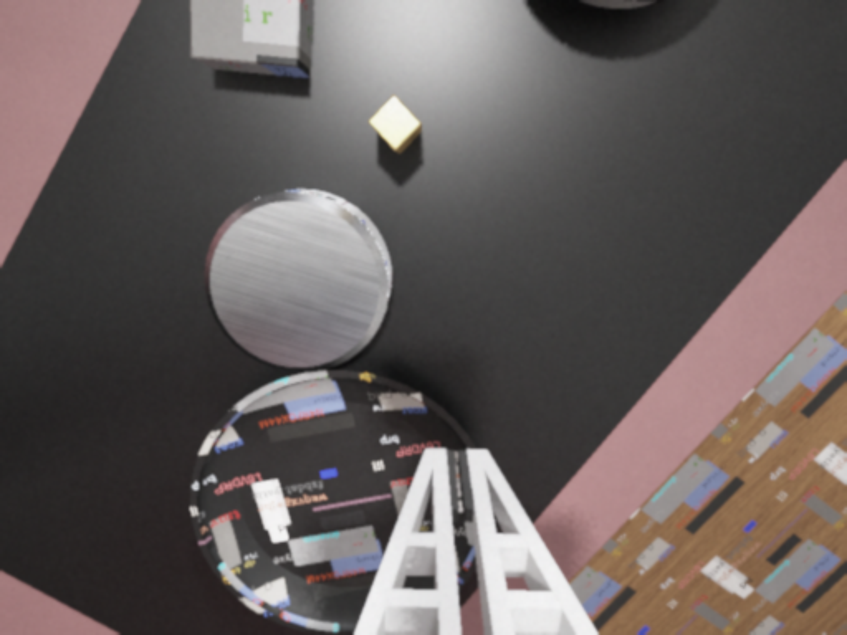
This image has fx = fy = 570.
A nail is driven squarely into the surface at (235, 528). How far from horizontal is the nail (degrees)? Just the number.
66
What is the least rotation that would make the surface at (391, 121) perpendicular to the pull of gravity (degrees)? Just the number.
0
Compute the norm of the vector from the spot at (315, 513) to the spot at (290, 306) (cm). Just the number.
13
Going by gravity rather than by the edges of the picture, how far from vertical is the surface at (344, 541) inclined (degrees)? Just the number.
90
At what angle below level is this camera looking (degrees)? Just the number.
75
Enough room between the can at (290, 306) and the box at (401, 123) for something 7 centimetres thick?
nope
